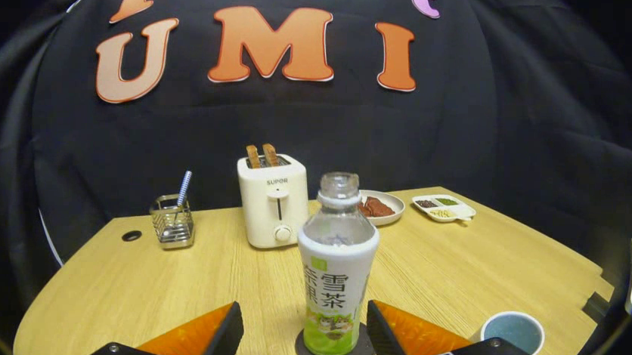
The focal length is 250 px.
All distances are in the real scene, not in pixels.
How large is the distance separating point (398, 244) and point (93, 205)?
0.897m

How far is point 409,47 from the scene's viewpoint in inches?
28.53

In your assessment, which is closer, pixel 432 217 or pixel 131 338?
pixel 131 338

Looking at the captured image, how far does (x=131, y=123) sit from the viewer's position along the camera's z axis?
551mm

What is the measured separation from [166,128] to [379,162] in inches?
26.01

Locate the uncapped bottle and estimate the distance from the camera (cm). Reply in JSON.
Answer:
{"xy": [337, 263], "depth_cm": 15.1}

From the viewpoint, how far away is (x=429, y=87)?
78.0 centimetres

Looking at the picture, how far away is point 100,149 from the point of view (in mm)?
533

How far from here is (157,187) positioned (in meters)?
0.621

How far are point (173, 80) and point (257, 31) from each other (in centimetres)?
28.6

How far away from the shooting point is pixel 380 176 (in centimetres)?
80.7

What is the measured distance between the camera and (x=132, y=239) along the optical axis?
0.444 metres

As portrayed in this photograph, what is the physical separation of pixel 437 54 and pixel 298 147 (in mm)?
696

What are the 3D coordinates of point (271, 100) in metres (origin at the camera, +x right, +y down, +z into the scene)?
(-0.121, -0.250, 0.653)

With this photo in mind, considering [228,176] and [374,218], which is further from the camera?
[228,176]

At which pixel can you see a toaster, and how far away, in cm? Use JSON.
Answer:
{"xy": [273, 202], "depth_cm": 42.4}

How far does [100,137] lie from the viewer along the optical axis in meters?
0.525

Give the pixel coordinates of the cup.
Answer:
(513, 331)

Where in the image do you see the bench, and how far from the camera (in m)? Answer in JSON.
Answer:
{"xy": [133, 294], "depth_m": 0.271}

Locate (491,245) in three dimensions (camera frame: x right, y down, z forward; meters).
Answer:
(0.389, 0.154, 0.426)

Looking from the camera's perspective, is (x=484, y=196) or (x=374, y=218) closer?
(x=374, y=218)
